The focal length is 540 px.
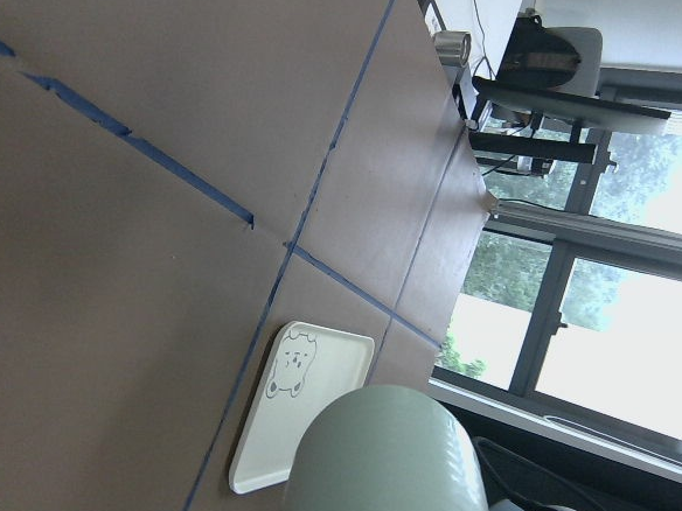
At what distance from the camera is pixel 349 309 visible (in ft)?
2.73

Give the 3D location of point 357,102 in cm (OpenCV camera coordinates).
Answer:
(2.2, -19.8, 70.1)

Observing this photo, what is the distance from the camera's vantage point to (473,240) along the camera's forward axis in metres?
1.37

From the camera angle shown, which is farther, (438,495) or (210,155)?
(210,155)

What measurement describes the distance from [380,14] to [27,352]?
0.56 m

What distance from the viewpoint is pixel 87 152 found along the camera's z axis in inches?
15.22

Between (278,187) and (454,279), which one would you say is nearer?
(278,187)

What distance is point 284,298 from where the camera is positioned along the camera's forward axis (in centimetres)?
65.9

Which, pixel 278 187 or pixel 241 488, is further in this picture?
pixel 241 488

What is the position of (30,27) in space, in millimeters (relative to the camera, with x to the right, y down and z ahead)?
(-191, -140, 334)

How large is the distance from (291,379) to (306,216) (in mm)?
222

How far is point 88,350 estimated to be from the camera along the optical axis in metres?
0.43

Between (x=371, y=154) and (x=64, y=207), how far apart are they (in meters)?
0.47

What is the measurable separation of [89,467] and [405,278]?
0.66 metres

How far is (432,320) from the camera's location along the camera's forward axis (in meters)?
1.23

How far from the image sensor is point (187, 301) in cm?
51.4

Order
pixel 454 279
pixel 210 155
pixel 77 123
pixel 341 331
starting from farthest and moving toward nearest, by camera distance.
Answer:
pixel 454 279
pixel 341 331
pixel 210 155
pixel 77 123

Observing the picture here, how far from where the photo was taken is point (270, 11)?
51.7 centimetres

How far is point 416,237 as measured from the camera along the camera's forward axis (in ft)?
3.30

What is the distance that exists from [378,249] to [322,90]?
1.029ft

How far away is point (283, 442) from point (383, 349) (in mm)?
315

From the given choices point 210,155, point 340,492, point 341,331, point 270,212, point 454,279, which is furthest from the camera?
point 454,279

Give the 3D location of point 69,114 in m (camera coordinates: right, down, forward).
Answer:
(-0.184, -0.095, 0.369)
